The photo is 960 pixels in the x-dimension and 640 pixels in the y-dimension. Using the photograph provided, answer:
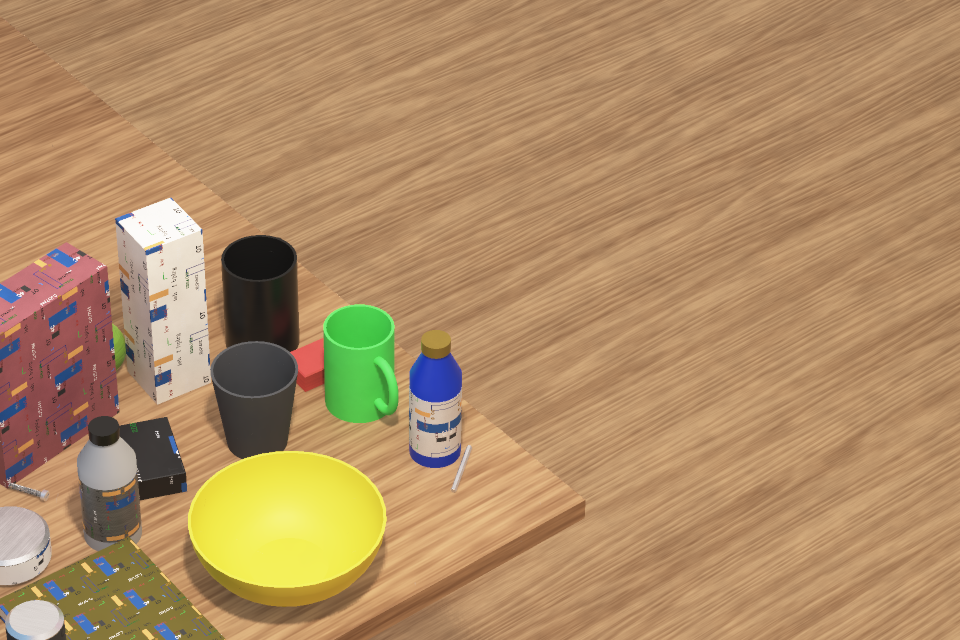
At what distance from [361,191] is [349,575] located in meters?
1.983

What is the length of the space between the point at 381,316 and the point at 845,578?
4.033 feet

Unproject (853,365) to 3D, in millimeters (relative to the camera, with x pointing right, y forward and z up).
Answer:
(571, 4331, -70)

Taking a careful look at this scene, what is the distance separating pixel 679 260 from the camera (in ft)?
14.842

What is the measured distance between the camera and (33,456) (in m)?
2.908

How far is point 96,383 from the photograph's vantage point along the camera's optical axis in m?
2.939

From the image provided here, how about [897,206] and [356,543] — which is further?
[897,206]

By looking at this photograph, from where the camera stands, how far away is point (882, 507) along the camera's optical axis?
4087mm

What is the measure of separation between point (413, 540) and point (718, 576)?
1.199 meters

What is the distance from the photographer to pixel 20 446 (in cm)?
288.4

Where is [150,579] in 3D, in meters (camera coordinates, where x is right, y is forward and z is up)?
(-0.323, 2.777, -0.254)

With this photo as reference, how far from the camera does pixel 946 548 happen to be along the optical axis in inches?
158.39

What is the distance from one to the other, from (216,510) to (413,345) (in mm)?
1541

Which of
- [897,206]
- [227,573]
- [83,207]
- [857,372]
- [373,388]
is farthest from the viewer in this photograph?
[897,206]

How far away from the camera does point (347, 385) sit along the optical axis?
2955 mm

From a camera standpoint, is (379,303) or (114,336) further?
(379,303)

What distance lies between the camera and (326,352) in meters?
2.952
